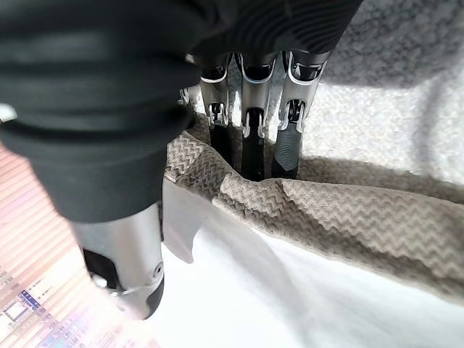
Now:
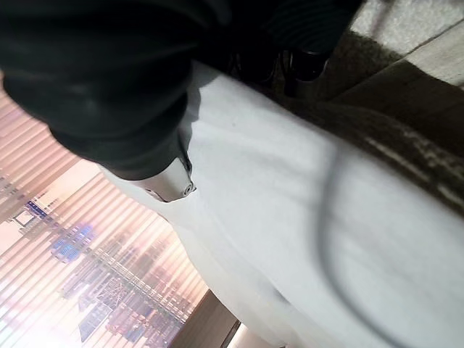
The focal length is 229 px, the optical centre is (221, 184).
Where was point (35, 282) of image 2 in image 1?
out of view
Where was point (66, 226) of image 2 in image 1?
[59, 317]
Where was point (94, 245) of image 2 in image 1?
[89, 340]
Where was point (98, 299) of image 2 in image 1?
out of view
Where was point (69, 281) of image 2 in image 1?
out of view
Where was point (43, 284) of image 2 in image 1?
out of view
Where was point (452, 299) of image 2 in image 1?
out of view
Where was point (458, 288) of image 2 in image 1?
out of view
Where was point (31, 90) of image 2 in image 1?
on the gripper
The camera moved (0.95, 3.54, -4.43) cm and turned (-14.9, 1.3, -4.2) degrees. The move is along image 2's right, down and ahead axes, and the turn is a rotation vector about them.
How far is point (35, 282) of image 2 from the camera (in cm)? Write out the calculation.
Same point in image 1: out of view, so can't triangulate
Depth ~ 84.2 cm
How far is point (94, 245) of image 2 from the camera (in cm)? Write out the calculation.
Same point in image 1: (89, 340)
Lens distortion: small
Without the rotation = (89, 340) rotated by (14.9, -1.3, 4.2) degrees = (91, 257)
Parallax in y = 257 - 245 = 12 px
Pixels from centre = 257 - 184 = 73 px
Depth = (focal length * move down - pixels from centre * move ahead) / parallax = (229 * 3.54 - 73 * (-4.43)) / 12 = (810.66 - (-323.39)) / 12 = 1134.05 / 12 = 94.5 cm
